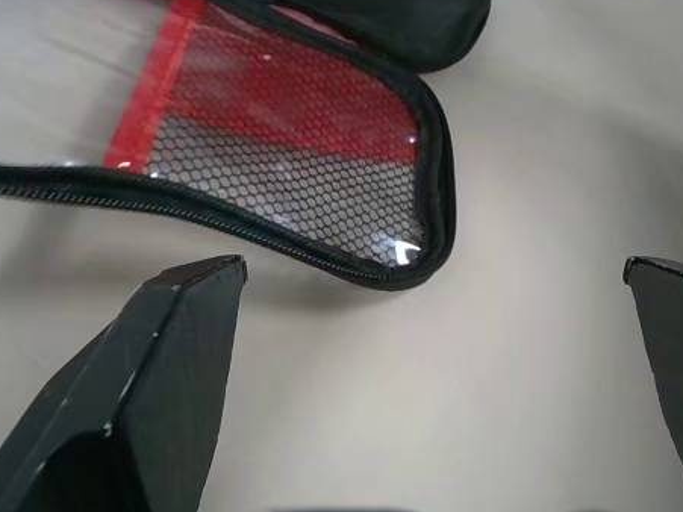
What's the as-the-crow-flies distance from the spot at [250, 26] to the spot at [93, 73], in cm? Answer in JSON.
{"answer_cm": 6}
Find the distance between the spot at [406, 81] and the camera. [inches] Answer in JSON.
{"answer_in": 10}
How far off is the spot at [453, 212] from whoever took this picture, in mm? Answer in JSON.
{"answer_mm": 216}
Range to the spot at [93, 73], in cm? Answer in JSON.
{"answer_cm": 22}
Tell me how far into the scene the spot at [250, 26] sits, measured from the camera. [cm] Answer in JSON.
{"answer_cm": 23}
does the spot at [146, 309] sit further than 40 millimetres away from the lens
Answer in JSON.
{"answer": true}
